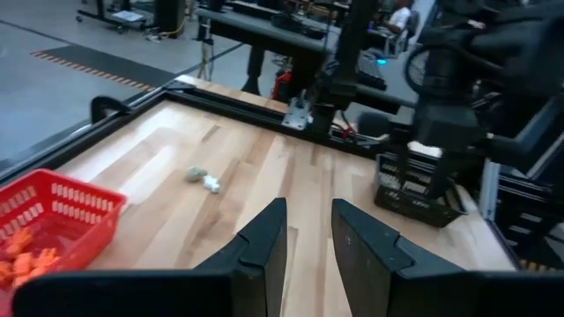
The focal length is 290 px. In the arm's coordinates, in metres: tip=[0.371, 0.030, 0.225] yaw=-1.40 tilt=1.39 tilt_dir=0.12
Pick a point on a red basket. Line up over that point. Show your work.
Red basket: at (65, 208)
Going straight down, the gripper lands: below the image
Offset right in the image ≈ -0.227 m
Offset up in the image ≈ 0.175 m
Image right, in the arm's axes = (cos(yaw), sin(yaw)) = (cos(-1.40), sin(-1.40)) = (0.170, -0.985)
Image up, in the arm's axes = (-sin(yaw), cos(yaw)) = (0.985, 0.170)
Move = offset right · image right + offset up · image up = -0.227 · (0.170, -0.985) + 0.175 · (0.985, 0.170) = (0.134, 0.253) m
New position = tip + move = (0.371, 0.030) + (0.134, 0.253) = (0.505, 0.283) m
Distance to move = √(0.134² + 0.253²) = 0.286 m
Already lined up (within 0.02 m)? 0.286 ≥ 0.02, so no
